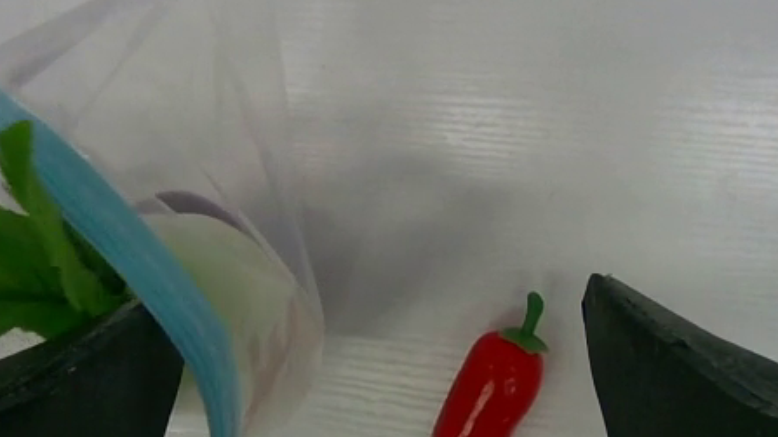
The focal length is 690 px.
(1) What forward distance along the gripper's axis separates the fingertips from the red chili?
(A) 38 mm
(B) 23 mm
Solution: A
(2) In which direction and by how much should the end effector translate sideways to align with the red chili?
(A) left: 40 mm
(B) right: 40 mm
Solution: B
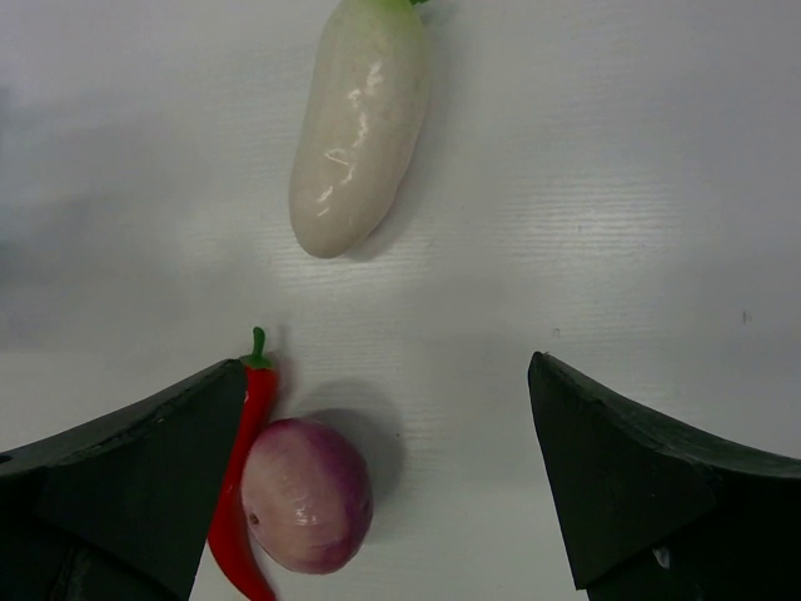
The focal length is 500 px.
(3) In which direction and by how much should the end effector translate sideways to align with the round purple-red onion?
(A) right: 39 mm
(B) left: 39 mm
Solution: B
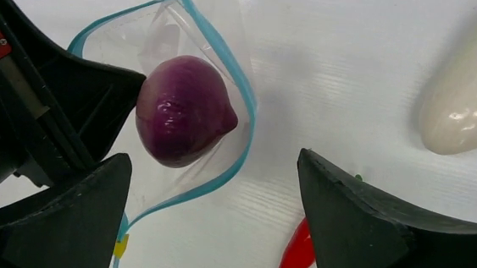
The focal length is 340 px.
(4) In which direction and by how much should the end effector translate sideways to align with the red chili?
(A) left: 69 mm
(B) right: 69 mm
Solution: B
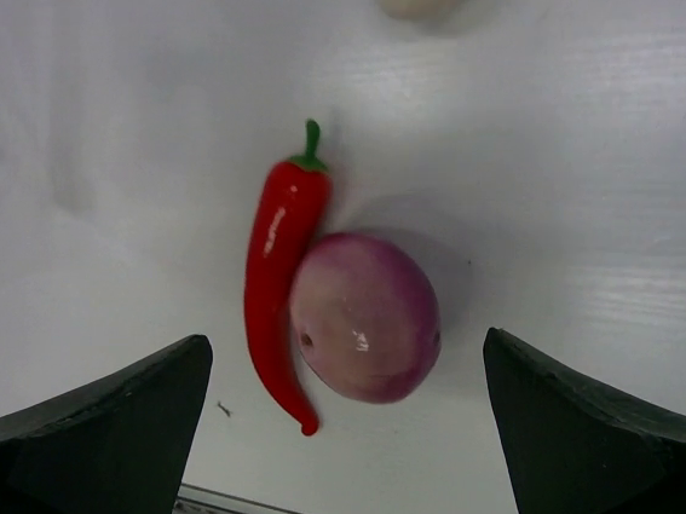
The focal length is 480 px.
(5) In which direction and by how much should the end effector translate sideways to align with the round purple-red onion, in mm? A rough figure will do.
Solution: Right: 6 mm.
